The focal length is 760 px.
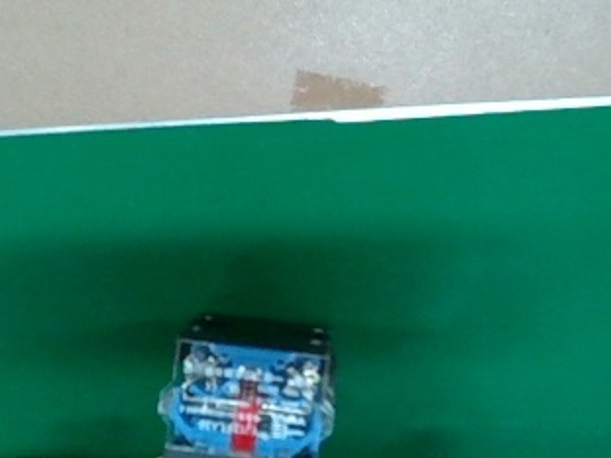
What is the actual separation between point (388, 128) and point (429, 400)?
2.59 inches

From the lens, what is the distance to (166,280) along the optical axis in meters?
0.183

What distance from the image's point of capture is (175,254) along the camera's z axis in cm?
18.2

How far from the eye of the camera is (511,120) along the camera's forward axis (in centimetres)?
17.4

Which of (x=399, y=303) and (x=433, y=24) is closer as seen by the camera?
(x=399, y=303)

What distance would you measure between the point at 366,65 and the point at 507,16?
0.156 ft

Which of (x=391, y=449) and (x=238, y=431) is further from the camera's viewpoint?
(x=391, y=449)

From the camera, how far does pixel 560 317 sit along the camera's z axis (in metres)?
0.179

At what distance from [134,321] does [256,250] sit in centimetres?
3.4

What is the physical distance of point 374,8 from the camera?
241 mm

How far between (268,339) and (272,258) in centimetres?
2.2

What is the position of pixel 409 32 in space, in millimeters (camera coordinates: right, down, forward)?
(33, -63, 241)

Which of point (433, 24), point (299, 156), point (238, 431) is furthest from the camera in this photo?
point (433, 24)

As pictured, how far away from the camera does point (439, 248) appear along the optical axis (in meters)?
0.179

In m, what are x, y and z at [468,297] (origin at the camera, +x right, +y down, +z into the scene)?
(0.039, 0.016, 0.180)

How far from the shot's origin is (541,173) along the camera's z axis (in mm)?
175

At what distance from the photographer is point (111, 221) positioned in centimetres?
18.2

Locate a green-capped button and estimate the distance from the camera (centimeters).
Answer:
(248, 421), 15.8 centimeters
